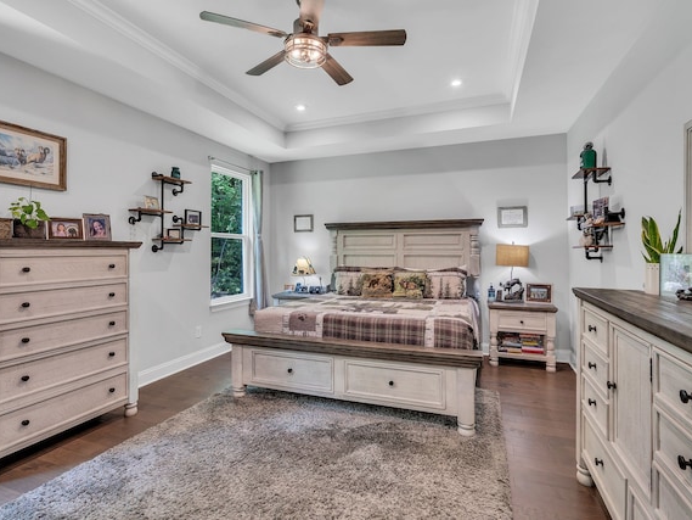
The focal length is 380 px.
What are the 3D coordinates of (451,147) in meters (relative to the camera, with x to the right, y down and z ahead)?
(1.32, -1.40, 4.74)

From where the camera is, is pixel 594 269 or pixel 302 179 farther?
pixel 302 179

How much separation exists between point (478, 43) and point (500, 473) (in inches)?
115

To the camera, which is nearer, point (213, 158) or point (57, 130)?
point (57, 130)

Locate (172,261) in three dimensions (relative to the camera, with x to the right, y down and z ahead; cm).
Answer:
(-181, 1, 385)

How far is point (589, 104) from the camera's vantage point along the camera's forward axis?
3.44 metres

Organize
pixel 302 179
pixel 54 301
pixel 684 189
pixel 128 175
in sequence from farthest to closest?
pixel 302 179 > pixel 128 175 > pixel 54 301 > pixel 684 189

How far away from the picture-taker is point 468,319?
2844 millimetres

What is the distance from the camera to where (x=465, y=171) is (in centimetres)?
469

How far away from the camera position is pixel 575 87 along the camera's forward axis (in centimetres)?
311

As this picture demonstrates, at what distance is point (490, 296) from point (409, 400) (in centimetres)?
220

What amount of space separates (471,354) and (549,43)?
2.07 m

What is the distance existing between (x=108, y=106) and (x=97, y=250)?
1398 millimetres

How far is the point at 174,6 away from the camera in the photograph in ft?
7.86

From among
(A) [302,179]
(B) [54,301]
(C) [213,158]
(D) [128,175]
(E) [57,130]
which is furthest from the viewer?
(A) [302,179]

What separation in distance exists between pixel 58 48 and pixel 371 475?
10.6ft

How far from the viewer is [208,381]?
356 cm

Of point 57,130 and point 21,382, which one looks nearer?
point 21,382

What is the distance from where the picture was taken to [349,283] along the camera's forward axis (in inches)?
177

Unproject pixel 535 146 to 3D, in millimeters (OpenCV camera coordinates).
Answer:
(2195, -1312, 4428)

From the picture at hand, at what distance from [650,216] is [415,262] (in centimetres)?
262

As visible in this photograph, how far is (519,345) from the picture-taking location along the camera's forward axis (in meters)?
4.13

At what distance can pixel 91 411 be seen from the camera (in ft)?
8.27
